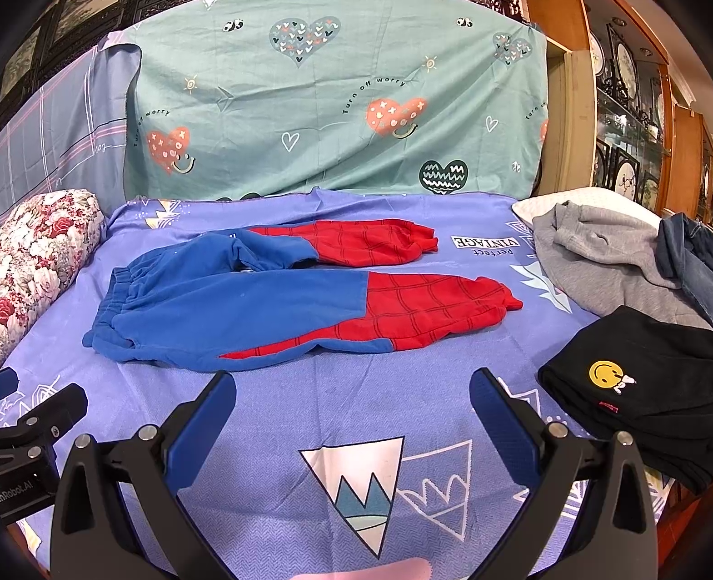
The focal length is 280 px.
Operator: Along the viewing direction, how far away is point (394, 64)? Round it. Say it as you would aloud.
Robot: fifty-three centimetres
Operator: Along the viewing direction, how far away is point (533, 253)? Round it. Say it as you would aloud.
Robot: fifty-four centimetres
Operator: Along the viewing direction, how far away is point (276, 307)? Round it. Say it as you would aloud.
Robot: thirty-six centimetres
Operator: Along the viewing direction, how far away is point (237, 193)? Round it. Say it as you would aloud.
Robot: sixty-six centimetres
Operator: Along the viewing direction, how far away is point (531, 84)? Round it. Say it as you would aloud.
Robot: fifty-six centimetres
Operator: Along the viewing direction, how far away is point (457, 112)? Round it. Say it as you would aloud.
Robot: sixty-one centimetres
